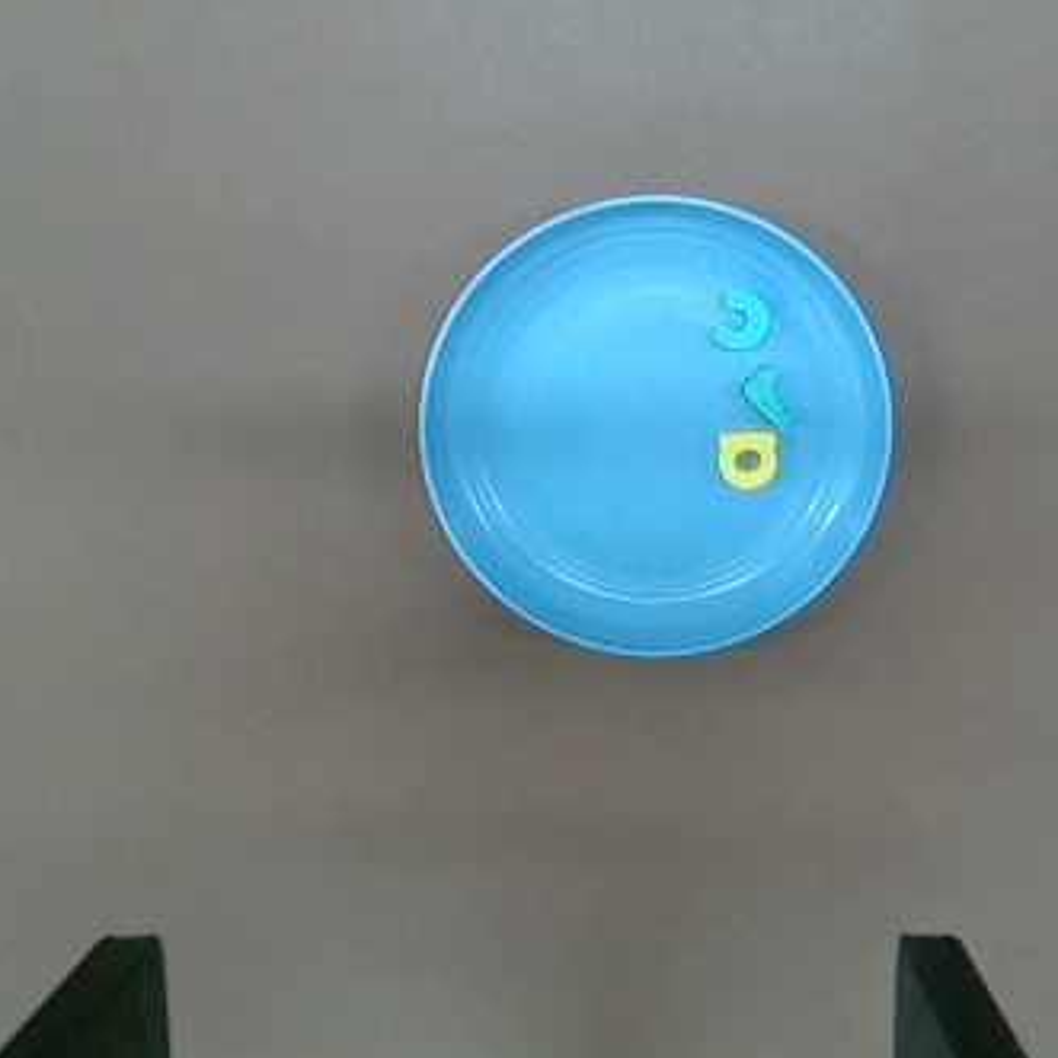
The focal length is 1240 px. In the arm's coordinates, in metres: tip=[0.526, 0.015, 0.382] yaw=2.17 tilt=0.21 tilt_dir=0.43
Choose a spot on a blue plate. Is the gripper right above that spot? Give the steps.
Blue plate: at (656, 417)
Going straight down, the gripper lands at: (620, 373)
Gap right in the image ~ 0.015 m
Gap up in the image ~ -0.019 m
Image right, in the arm's axes = (cos(yaw), sin(yaw)) = (cos(2.17), sin(2.17)) = (-0.564, 0.826)
Image up, in the arm's axes = (-sin(yaw), cos(yaw)) = (-0.826, -0.564)
Move = gap right * image right + gap up * image up = 0.015 * (-0.564, 0.826) + (-0.019) * (-0.826, -0.564) = (0.007, 0.023) m
New position = tip + move = (0.526, 0.015) + (0.007, 0.023) = (0.533, 0.038) m
Distance to move = sqrt(0.007**2 + 0.023**2) = 0.024 m
Lined up (within 0.02 m)? 0.024 >= 0.02, so no
